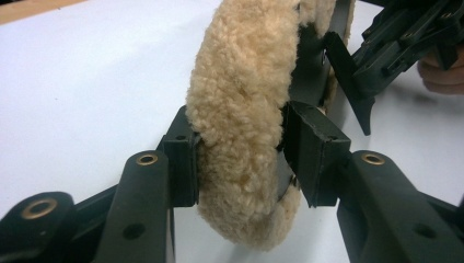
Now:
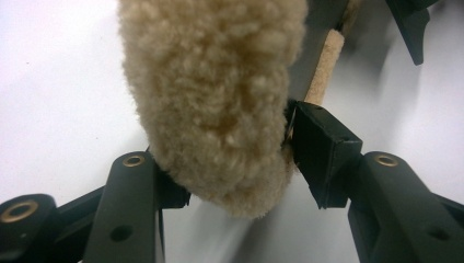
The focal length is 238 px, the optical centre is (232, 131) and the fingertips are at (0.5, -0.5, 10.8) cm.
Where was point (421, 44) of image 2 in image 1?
[369, 121]
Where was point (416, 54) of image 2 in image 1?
[365, 127]
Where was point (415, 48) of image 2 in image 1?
[364, 123]
